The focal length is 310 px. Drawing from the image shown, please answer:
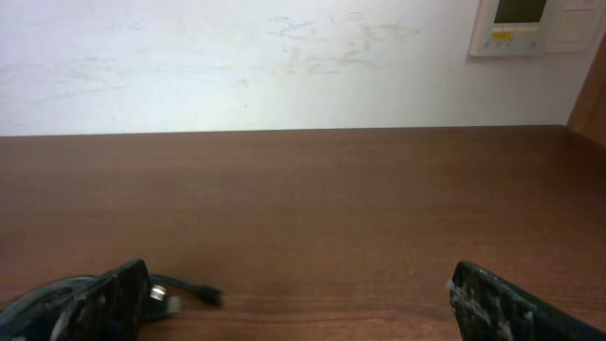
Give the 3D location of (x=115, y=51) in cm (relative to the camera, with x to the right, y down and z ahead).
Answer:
(-32.8, -20.9, 54.3)

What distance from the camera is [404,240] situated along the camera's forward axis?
347mm

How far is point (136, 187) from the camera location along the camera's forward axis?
1.476 feet

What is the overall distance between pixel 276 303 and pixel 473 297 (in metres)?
0.225

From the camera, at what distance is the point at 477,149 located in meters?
0.540

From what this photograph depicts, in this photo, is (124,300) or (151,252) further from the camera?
(151,252)

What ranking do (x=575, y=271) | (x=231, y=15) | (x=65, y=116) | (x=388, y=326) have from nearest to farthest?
(x=388, y=326) < (x=575, y=271) < (x=231, y=15) < (x=65, y=116)

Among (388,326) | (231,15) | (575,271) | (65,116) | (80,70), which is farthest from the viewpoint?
(65,116)

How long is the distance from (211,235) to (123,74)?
39.4cm

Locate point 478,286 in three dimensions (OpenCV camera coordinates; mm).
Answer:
(47, 31, 81)

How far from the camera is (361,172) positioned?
1.558 feet

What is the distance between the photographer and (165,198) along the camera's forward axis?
1.393 feet

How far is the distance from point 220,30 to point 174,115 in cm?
18.7

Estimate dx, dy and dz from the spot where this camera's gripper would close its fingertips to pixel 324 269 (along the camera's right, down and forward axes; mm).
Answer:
(24, 67, 217)

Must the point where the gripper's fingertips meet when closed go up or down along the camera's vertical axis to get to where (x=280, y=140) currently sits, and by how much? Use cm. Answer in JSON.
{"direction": "up", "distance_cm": 8.8}

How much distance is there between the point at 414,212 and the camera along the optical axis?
0.389 metres

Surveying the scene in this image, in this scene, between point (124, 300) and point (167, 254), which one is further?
point (167, 254)

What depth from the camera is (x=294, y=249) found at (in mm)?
336

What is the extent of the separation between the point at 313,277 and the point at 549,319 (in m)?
0.258

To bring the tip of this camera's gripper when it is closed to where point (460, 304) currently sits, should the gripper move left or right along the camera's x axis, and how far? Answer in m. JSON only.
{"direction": "right", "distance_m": 0.048}

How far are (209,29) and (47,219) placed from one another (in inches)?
14.73

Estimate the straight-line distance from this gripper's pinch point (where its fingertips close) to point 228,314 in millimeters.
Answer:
208

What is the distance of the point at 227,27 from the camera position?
529mm

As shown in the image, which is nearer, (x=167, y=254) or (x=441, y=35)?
(x=167, y=254)

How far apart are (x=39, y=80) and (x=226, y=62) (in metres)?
0.352

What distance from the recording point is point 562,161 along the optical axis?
498 mm

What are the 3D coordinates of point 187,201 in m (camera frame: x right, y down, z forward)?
(-0.153, 0.044, 0.417)
